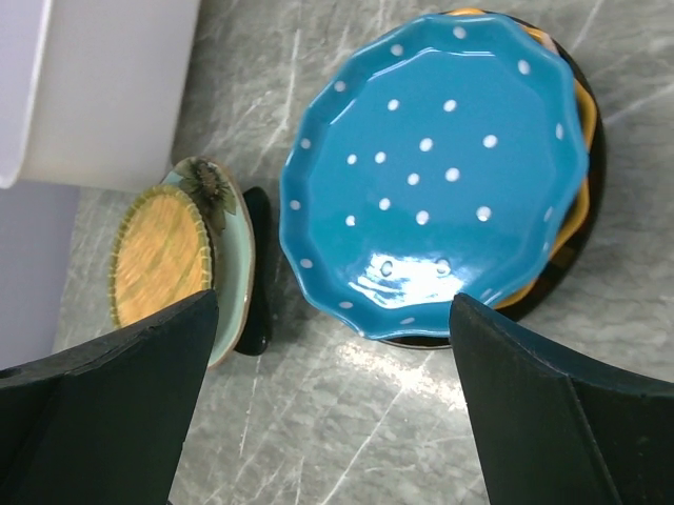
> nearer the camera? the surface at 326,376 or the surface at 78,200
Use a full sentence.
Between the surface at 326,376 and the surface at 78,200, the one that comes first in depth is the surface at 326,376.
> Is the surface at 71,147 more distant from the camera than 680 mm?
No.
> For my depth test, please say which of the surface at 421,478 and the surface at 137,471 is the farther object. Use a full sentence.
Of the surface at 421,478 and the surface at 137,471, the one sitting further away is the surface at 421,478.
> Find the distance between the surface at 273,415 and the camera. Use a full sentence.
From the lens, the surface at 273,415 is about 388 mm away.
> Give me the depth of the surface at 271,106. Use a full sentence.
From where the picture was taken, the surface at 271,106 is about 427 mm away.
